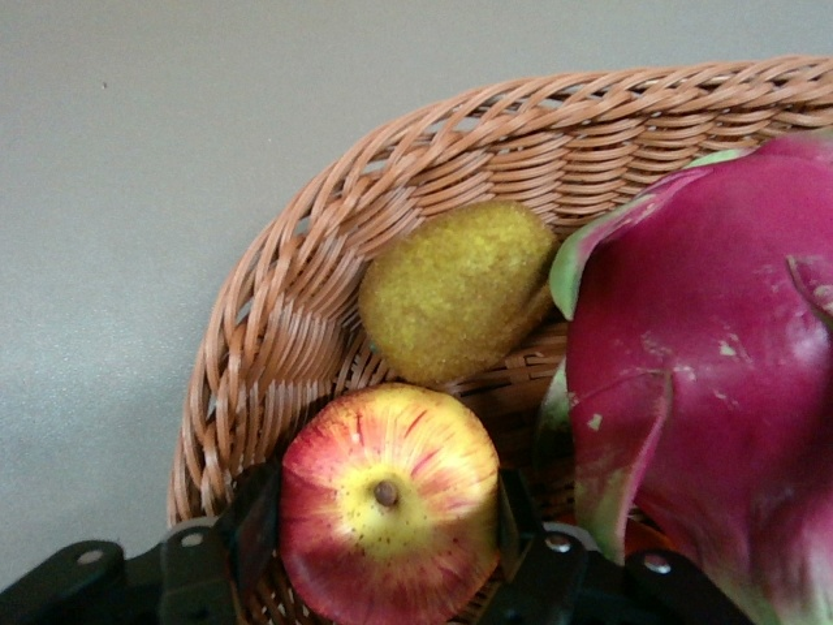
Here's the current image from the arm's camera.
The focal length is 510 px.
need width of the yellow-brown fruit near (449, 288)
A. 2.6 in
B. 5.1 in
A.
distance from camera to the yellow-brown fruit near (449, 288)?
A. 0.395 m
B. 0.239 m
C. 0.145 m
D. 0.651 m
C.
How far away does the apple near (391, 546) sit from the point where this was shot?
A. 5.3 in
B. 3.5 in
A.
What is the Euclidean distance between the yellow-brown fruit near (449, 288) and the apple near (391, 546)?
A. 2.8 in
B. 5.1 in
A.
